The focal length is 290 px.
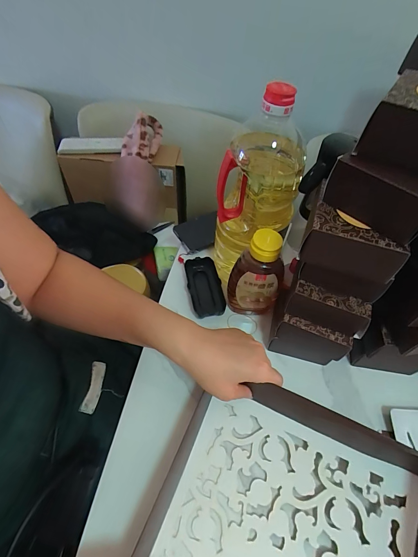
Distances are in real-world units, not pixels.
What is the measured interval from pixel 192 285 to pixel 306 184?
0.23 metres

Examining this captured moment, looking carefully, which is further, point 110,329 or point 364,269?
point 110,329

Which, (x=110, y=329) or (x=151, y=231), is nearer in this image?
(x=110, y=329)

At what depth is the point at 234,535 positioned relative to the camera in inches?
12.36

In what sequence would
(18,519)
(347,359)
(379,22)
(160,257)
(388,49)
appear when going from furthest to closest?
(160,257)
(347,359)
(388,49)
(18,519)
(379,22)

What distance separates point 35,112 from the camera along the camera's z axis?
0.71 meters

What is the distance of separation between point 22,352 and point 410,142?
16.63 inches

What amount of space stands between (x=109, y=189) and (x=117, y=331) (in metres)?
0.43

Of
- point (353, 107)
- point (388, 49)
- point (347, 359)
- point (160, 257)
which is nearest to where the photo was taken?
point (388, 49)

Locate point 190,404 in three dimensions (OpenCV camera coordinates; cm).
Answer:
(-2.4, 16.7, 39.2)

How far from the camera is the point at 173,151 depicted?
0.61m

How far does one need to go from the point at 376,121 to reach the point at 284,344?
286 millimetres

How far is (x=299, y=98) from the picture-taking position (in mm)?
439

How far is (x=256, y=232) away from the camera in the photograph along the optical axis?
0.38 metres

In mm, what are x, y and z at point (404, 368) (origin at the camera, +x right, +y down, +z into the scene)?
(275, 126, 415)

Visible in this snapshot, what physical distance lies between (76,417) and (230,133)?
25.36 inches

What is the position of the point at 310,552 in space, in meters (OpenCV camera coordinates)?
(0.105, 0.284, 0.306)

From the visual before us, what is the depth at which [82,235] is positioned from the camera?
697 mm

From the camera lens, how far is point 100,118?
669mm

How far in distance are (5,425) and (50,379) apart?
0.242 feet

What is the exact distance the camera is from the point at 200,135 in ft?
2.59

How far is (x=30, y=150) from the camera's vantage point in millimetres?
761

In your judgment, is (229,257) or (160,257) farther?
(160,257)
